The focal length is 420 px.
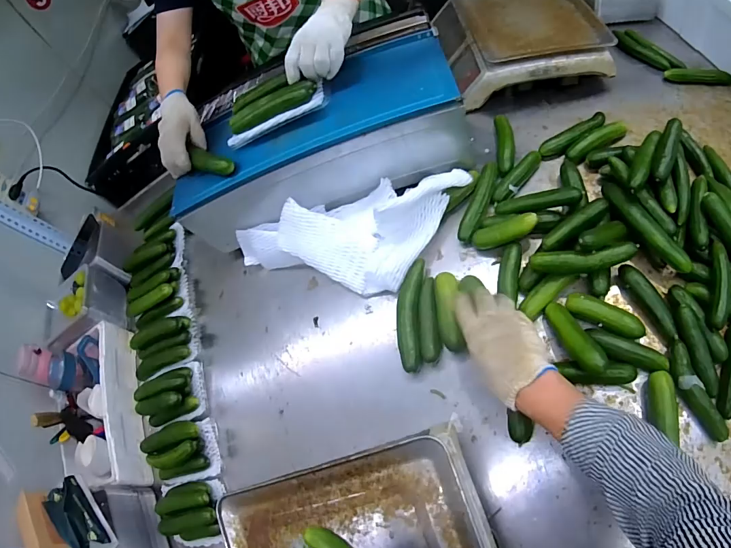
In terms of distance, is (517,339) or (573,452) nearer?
(573,452)

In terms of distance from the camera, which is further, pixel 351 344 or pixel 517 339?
pixel 351 344

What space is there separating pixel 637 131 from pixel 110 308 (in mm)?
1103

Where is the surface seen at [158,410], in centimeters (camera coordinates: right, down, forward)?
(-37.8, 22.1, 64.5)

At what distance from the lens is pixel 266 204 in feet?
2.210

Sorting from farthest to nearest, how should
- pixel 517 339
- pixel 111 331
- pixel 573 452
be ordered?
1. pixel 111 331
2. pixel 517 339
3. pixel 573 452

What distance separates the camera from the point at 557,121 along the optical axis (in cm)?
66.7

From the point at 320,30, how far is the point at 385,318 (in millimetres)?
459

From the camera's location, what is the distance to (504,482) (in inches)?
18.22

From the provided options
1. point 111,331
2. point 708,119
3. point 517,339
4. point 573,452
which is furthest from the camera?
point 111,331

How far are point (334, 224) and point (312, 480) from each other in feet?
1.220

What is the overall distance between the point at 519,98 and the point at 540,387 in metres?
0.560

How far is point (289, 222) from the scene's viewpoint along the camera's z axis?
25.57 inches

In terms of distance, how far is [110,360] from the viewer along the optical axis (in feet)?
2.346

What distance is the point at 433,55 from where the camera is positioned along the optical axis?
1.869 feet

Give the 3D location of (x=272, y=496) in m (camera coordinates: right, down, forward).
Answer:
(-0.129, 0.270, 0.462)

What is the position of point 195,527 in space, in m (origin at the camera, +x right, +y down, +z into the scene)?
(-0.301, 0.390, 0.549)

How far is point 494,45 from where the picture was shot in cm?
64.1

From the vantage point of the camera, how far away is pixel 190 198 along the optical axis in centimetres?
64.9

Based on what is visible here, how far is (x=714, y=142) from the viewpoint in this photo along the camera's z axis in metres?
0.532

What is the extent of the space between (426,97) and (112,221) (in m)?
0.970

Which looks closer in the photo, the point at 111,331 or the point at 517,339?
the point at 517,339

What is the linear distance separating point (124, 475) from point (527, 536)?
26.89 inches
